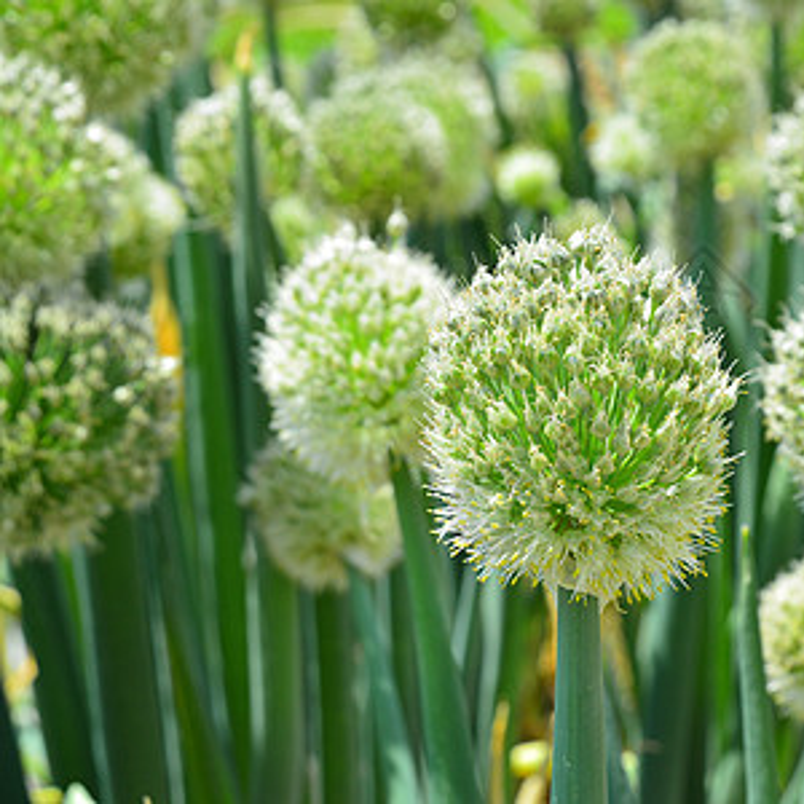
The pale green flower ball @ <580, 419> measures 5.4 centimetres across.
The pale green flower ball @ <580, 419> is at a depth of 35.0 centimetres.
